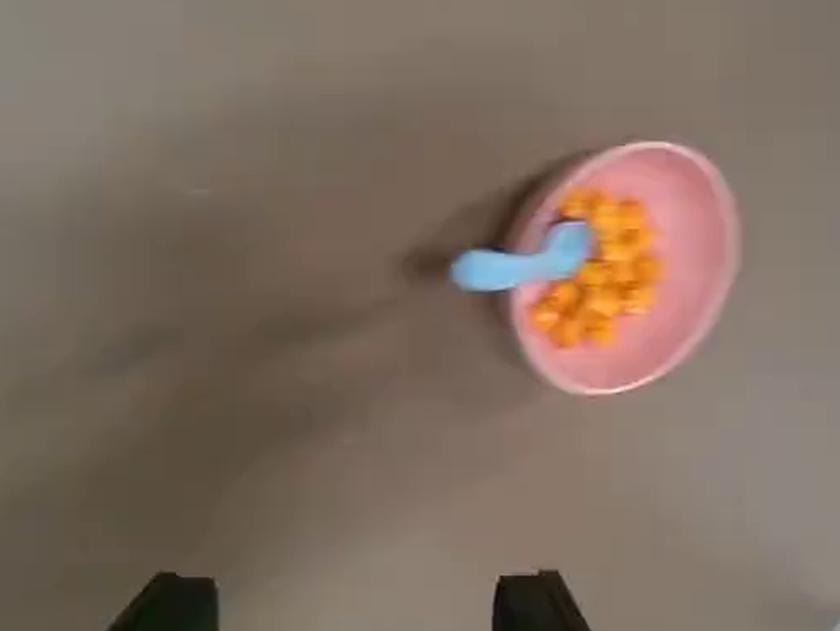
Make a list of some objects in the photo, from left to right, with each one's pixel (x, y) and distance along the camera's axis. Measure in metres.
1. orange food cube: [544, 314]; 0.364 m
2. orange food cube: [562, 296]; 0.369 m
3. blue spoon: [567, 244]; 0.347 m
4. orange food cube: [567, 331]; 0.373 m
5. orange food cube: [579, 202]; 0.348 m
6. orange food cube: [594, 272]; 0.371 m
7. orange food cube: [602, 331]; 0.382 m
8. orange food cube: [604, 217]; 0.355 m
9. orange food cube: [606, 301]; 0.374 m
10. orange food cube: [606, 237]; 0.363 m
11. orange food cube: [616, 249]; 0.366 m
12. orange food cube: [622, 272]; 0.376 m
13. orange food cube: [631, 212]; 0.361 m
14. orange food cube: [636, 299]; 0.381 m
15. orange food cube: [639, 240]; 0.369 m
16. orange food cube: [648, 267]; 0.376 m
17. pink bowl: [691, 208]; 0.355 m

